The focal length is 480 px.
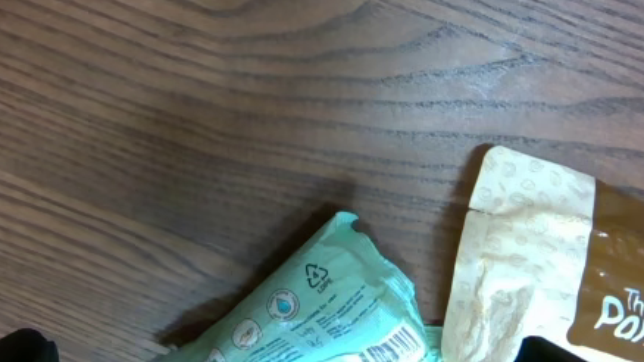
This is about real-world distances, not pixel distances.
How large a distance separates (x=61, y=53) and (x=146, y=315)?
12.6 centimetres

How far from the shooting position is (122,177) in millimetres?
209

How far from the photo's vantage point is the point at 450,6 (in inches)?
7.70

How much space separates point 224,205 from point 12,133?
0.10 meters

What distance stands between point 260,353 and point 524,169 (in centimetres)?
12.8

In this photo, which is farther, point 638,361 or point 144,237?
point 144,237

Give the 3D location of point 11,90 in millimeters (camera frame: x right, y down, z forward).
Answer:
(-140, -41, 203)

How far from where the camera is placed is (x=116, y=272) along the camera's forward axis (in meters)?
0.22

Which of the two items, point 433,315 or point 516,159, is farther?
point 433,315

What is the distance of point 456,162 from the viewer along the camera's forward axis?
8.14 inches

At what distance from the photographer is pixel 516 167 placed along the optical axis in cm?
19.5

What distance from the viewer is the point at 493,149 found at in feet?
0.64

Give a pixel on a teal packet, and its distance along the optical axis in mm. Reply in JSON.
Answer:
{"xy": [290, 342], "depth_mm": 193}

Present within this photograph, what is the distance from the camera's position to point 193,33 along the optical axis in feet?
0.65

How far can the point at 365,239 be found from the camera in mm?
203

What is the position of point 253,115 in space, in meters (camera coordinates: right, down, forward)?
(-0.030, -0.028, 0.204)

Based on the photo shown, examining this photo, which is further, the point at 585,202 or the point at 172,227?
the point at 172,227

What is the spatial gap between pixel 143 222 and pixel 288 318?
3.19 inches
